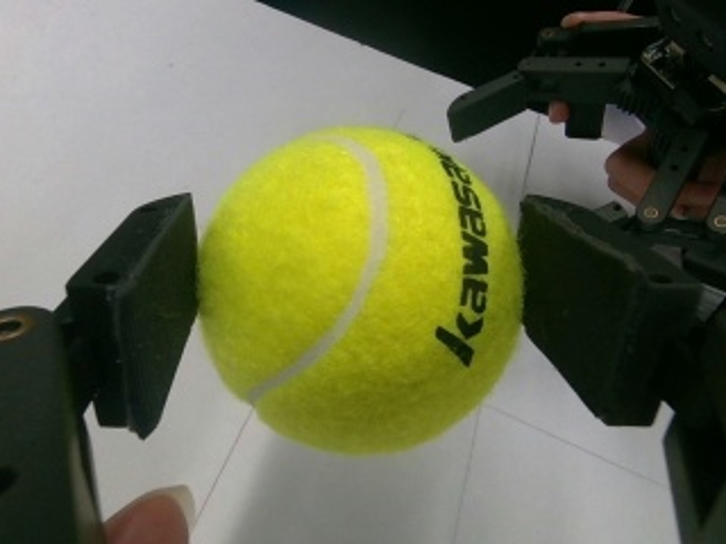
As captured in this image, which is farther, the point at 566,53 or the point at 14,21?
the point at 14,21

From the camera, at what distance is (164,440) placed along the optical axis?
18.2cm

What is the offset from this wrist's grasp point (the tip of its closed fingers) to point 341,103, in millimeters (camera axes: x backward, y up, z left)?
(-226, 110, 11)

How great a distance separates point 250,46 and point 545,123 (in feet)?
0.740

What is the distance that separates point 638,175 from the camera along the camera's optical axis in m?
0.264

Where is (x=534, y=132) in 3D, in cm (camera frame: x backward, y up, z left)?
(-37.1, 10.2, -12.4)

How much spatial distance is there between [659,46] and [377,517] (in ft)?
0.789

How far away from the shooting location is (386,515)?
0.190 m

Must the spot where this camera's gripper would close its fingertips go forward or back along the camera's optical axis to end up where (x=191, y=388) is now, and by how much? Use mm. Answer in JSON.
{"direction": "forward", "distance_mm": 88}

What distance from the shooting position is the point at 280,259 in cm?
7.1

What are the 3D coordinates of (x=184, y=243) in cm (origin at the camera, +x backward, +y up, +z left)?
(-9.2, 0.5, 3.4)

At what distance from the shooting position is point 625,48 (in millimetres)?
249

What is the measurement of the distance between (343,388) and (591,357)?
1.62 inches

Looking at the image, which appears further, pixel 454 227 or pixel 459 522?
pixel 459 522

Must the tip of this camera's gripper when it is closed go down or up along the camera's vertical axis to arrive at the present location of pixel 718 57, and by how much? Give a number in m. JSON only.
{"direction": "up", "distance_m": 0.079}

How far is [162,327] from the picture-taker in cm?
8.0

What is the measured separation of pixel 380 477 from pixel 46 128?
24.6 centimetres

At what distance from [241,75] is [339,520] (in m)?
0.274

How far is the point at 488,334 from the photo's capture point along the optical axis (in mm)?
76

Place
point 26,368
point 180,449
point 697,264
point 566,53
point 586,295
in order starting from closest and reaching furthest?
point 26,368, point 586,295, point 180,449, point 566,53, point 697,264

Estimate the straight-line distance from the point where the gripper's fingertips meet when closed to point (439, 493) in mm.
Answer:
137

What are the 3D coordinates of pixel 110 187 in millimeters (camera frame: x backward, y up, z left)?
(-242, 44, 130)

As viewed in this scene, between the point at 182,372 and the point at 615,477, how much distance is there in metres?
0.195

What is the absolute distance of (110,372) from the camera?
0.070 m

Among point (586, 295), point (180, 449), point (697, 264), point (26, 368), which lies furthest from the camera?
point (697, 264)

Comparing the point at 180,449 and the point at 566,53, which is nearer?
the point at 180,449

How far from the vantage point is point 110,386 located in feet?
0.234
